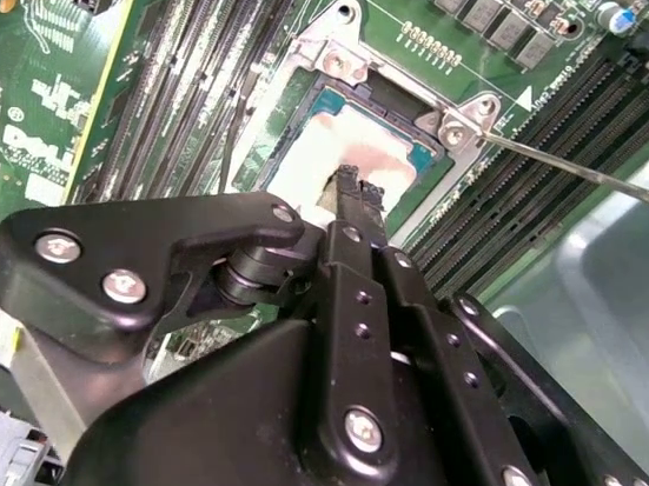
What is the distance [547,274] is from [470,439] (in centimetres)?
13.6

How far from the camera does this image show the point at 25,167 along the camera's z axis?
173mm

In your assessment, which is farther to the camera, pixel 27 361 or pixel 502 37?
pixel 502 37

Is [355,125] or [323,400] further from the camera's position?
[355,125]

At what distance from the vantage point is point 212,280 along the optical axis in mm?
110

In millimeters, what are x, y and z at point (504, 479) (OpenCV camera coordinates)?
(25, 33, 66)

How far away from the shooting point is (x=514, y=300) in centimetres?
19.9

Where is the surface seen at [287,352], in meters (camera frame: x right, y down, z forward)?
(-0.006, 0.018, 0.078)

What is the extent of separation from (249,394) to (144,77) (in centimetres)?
12.1

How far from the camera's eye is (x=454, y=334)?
0.10m

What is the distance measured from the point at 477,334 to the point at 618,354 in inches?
2.86

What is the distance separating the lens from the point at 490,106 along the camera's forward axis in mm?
158

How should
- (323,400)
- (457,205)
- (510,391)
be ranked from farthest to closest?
1. (457,205)
2. (510,391)
3. (323,400)

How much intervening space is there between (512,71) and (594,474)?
11.8cm

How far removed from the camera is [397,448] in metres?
0.06

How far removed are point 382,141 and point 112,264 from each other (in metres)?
0.11

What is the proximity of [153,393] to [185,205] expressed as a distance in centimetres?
4.6

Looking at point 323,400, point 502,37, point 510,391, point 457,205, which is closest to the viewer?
point 323,400

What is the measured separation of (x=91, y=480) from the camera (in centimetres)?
4.9

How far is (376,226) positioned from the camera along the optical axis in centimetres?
13.8

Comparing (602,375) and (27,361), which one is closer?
(27,361)

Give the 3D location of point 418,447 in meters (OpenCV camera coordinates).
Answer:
(0.015, 0.032, 0.074)

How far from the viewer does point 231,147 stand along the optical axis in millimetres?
165
